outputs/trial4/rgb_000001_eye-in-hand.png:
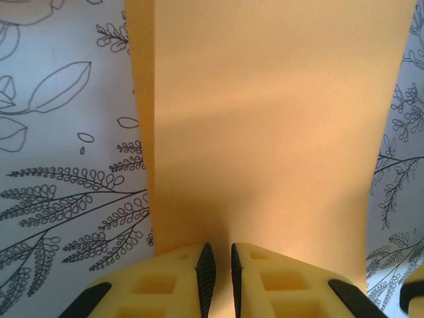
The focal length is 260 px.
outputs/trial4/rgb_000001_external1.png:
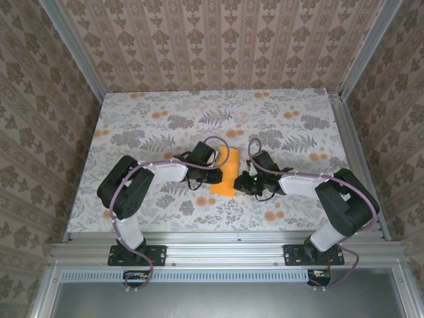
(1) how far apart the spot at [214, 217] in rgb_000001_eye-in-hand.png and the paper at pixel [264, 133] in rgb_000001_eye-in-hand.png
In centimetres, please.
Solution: Looks like 3.6 cm.
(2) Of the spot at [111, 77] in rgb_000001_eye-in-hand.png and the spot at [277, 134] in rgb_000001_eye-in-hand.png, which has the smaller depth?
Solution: The spot at [111, 77] in rgb_000001_eye-in-hand.png is closest.
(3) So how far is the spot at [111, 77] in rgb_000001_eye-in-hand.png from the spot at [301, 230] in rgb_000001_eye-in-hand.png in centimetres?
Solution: That's roughly 9.3 cm.
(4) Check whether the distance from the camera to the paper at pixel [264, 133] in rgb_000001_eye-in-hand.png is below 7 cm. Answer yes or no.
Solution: no
